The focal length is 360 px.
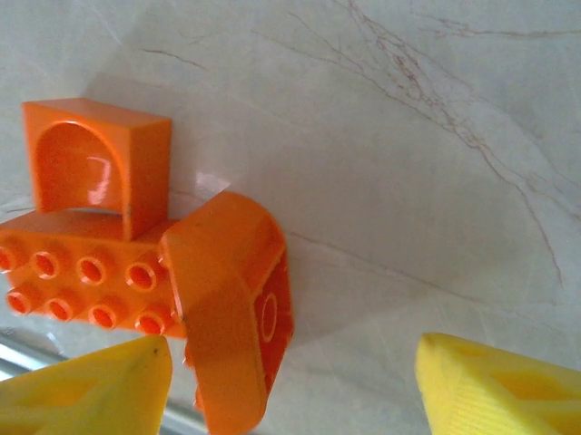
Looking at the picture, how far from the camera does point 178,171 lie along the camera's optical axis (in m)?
0.107

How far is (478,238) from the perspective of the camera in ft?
0.304

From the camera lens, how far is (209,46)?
0.091m

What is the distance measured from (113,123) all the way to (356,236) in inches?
2.74

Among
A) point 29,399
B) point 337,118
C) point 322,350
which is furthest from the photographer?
point 322,350

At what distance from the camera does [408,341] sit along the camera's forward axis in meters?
0.109

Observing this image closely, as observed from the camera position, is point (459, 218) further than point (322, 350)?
No

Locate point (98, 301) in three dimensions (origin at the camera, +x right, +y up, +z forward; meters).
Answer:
(-0.057, -0.025, 0.107)

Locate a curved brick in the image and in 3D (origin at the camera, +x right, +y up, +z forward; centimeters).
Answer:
(231, 299), at (-1.2, -1.8, 8.1)

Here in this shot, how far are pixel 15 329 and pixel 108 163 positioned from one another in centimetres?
10.9

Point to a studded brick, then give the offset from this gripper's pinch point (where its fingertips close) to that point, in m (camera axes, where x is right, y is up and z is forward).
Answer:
[82,285], offset (-0.064, 0.014, 0.015)

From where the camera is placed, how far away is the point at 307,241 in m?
0.105

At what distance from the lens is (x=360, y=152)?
0.302ft

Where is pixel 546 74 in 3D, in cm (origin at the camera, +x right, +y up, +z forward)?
(5.6, 3.1, 7.6)

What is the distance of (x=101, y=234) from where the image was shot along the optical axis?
0.103 m

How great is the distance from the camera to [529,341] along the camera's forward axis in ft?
0.324

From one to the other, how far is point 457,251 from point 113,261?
95 mm

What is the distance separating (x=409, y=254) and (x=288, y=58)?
6.1 cm

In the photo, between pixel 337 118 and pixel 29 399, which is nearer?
pixel 29 399
